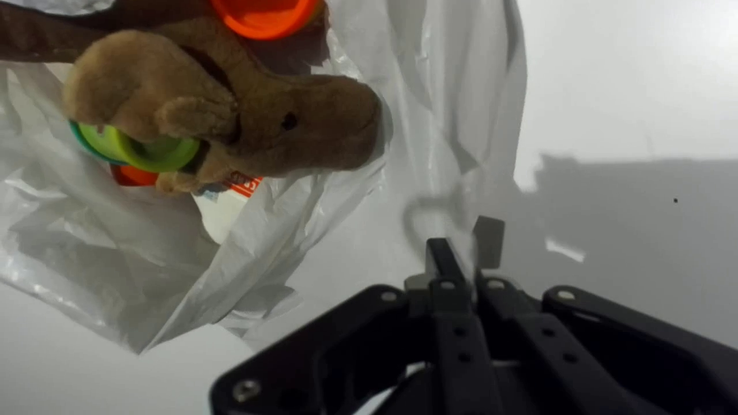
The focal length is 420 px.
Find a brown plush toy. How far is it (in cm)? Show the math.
Pixel: (323, 123)
Endpoints: (63, 95), (376, 95)
Size in the image = 376 - 63 = 313 px
Real size ≈ 12.1 cm
Depth = focal length · real size / size in the image = 420 · 12.1 / 313 = 16.2 cm
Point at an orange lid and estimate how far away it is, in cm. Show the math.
Pixel: (267, 21)
Endpoints: (222, 20), (314, 20)
Size in the image = 314 - 222 = 92 px
Real size ≈ 3.8 cm
Depth = focal length · real size / size in the image = 420 · 3.8 / 92 = 17.3 cm
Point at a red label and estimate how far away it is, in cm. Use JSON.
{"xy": [245, 185], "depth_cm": 23.2}
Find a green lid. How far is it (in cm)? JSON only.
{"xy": [158, 155], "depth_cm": 19.1}
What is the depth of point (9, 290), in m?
0.395
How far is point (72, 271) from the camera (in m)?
0.185
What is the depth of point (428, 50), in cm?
18.6
